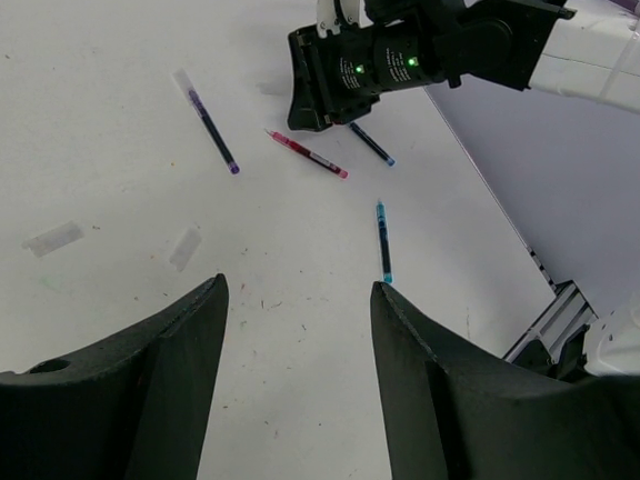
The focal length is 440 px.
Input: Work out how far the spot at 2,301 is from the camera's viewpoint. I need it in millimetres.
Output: Depth: 337 mm.
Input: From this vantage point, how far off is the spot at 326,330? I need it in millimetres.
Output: 477 mm or so.
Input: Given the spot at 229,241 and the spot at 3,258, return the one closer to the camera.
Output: The spot at 3,258 is nearer the lens.
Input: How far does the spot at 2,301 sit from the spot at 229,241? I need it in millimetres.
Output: Roughly 202 mm in a straight line.
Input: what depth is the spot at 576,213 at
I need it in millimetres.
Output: Looks like 726 mm.
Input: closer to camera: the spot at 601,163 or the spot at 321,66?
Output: The spot at 321,66 is closer to the camera.
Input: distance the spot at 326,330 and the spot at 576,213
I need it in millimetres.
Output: The distance is about 510 mm.
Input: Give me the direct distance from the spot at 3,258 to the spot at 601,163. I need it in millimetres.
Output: I get 780 mm.
